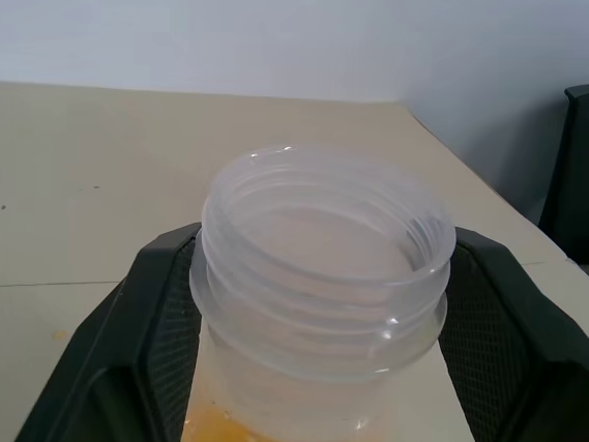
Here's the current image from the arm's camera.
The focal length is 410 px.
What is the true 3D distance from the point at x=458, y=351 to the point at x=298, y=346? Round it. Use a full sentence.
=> distance from the point at x=458, y=351 to the point at x=298, y=346 is roughly 3 centimeters
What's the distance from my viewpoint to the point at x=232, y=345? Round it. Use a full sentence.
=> The distance between the lens and the point at x=232, y=345 is 7 centimeters.
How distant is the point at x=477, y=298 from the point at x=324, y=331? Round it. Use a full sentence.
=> The point at x=477, y=298 lies at a distance from the point at x=324, y=331 of about 3 centimeters.
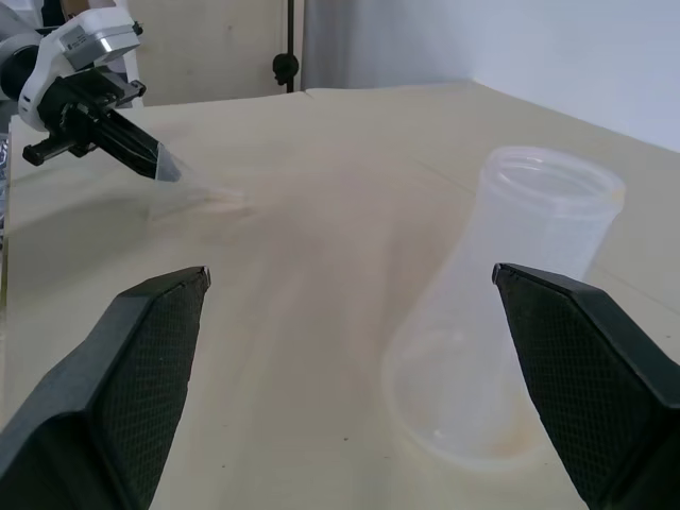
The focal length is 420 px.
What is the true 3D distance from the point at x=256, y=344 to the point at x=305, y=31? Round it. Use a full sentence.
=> distance from the point at x=256, y=344 to the point at x=305, y=31 is roughly 105 centimeters
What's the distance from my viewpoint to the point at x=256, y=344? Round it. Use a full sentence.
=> The distance between the lens and the point at x=256, y=344 is 23 centimeters.
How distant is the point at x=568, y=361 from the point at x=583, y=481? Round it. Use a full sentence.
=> The point at x=568, y=361 lies at a distance from the point at x=583, y=481 of about 2 centimeters.
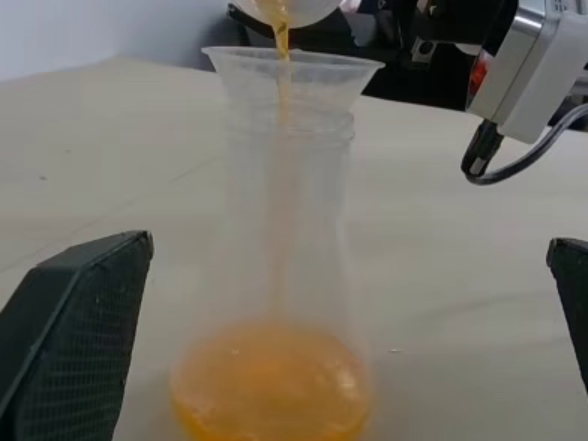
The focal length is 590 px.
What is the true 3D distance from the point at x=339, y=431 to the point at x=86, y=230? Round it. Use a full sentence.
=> distance from the point at x=339, y=431 to the point at x=86, y=230 is roughly 24 centimeters
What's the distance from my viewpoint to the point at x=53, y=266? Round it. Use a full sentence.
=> The distance between the lens and the point at x=53, y=266 is 8 centimeters.
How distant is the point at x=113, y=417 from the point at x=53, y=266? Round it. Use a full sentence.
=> The point at x=113, y=417 lies at a distance from the point at x=53, y=266 of about 2 centimeters.
